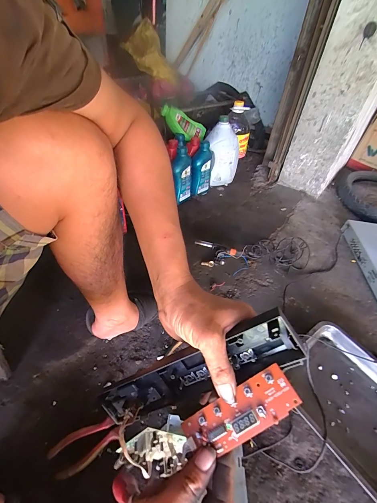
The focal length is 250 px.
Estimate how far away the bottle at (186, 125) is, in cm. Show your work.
Edge pixels: (160, 110), (203, 139)
Real size ~ 24.8 cm
Size in pixels = sqrt((203 - 160)**2 + (139 - 110)**2) = 52 px
Depth = focal length * real size / size in pixels = 250 * 24.8 / 52 = 119.2 cm
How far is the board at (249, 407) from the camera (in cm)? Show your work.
Edge pixels: (189, 447), (290, 384)
Real size ~ 11.8 cm
Size in pixels = sqrt((290 - 189)**2 + (447 - 384)**2) = 119 px
Depth = focal length * real size / size in pixels = 250 * 11.8 / 119 = 24.8 cm
